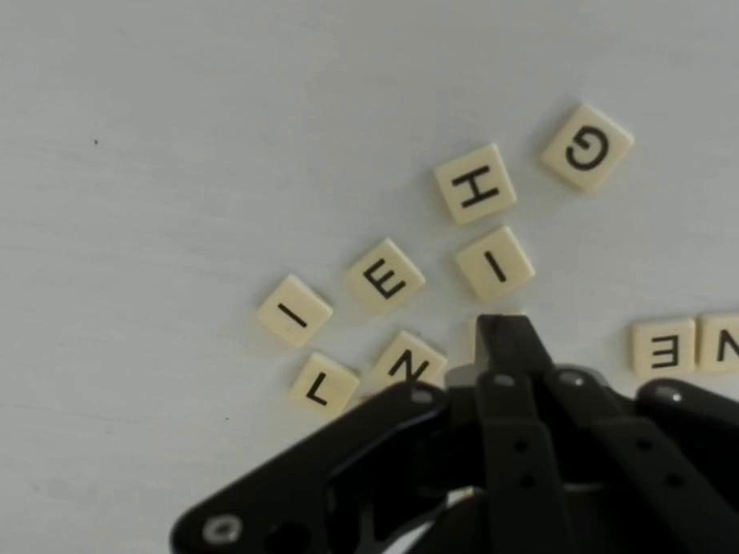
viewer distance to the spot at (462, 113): 162mm.
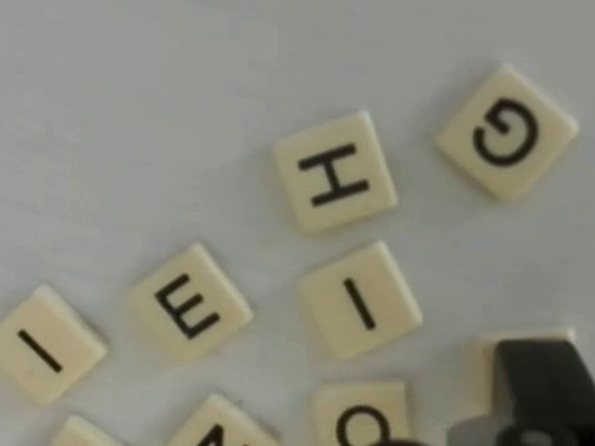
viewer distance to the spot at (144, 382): 184mm.
